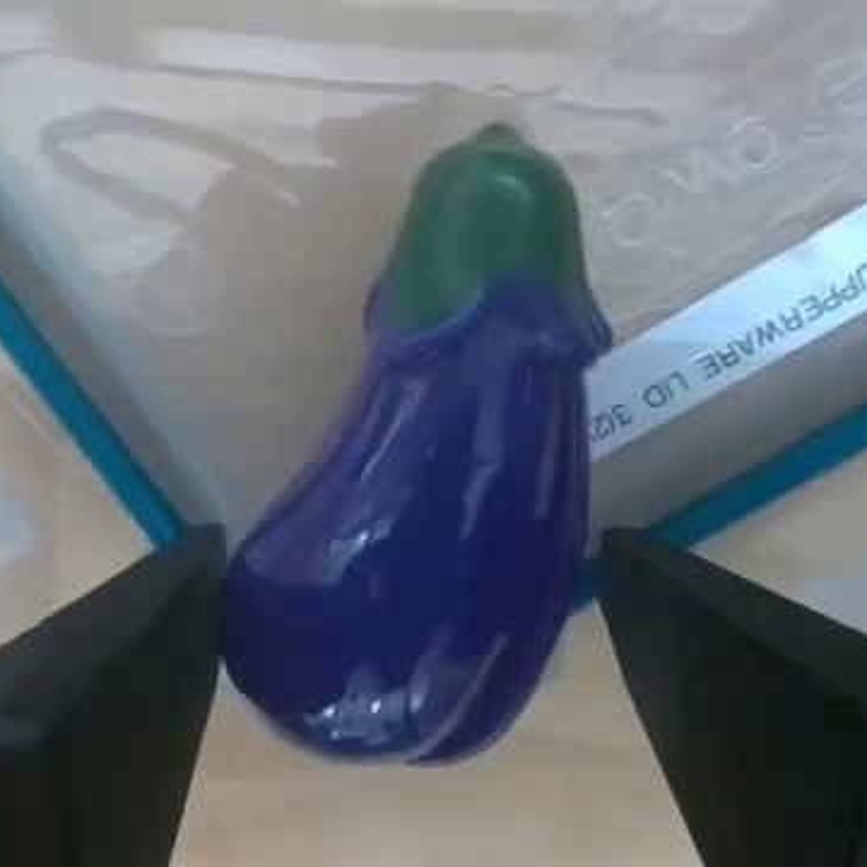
Q: Which direction, right or left, gets the flat blue-rimmed lid at x=844, y=217 over to the blue-purple eggplant at x=422, y=555?
A: left
Q: To avoid the blue-purple eggplant at x=422, y=555, does the gripper need to move down or up in the image?
A: down
Q: In the image, to move the flat blue-rimmed lid at x=844, y=217 to the blue-purple eggplant at x=422, y=555, is the direction down or up?
A: down
